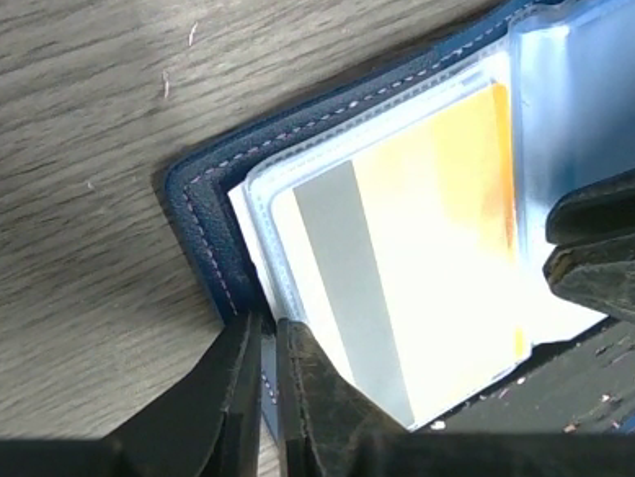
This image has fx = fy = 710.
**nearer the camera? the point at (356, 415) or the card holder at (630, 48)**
point at (356, 415)

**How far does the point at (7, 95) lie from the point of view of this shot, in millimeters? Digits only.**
106

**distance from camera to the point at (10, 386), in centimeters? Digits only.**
13.0

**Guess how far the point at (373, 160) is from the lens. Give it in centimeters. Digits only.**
13.7

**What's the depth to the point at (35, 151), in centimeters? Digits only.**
11.2

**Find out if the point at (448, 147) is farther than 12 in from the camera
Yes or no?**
no

